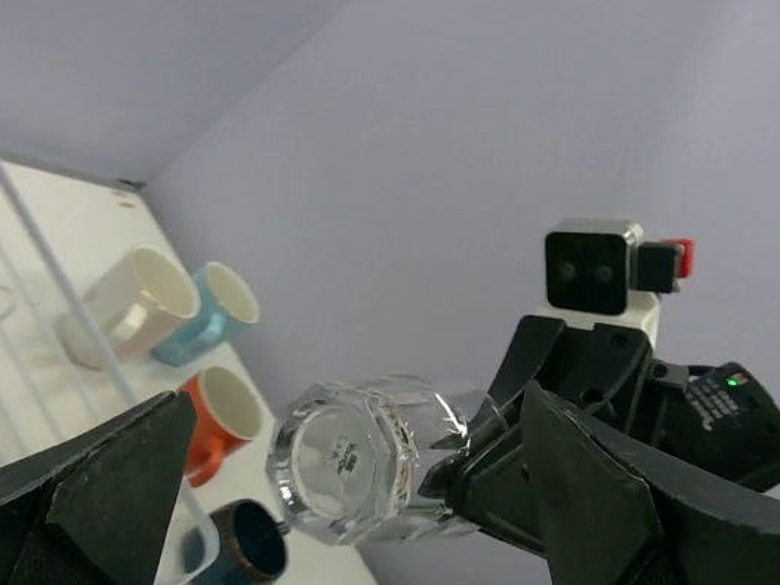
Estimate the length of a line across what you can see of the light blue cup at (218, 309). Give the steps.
Physical size ≈ 11.5 cm
Edges: (190, 361), (238, 275)
Apparent size = √((238 − 190)² + (361 − 275)²) = 98 px
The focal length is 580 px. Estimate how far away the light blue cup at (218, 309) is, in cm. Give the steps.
Depth = focal length × physical size / apparent size = 580 × 11.5 / 98 = 68.1 cm
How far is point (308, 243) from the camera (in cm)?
83.0
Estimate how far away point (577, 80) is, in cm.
71.4
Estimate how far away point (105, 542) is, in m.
0.105
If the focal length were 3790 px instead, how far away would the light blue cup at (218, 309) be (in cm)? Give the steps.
Depth = focal length × physical size / apparent size = 3790 × 11.5 / 98 = 444.7 cm
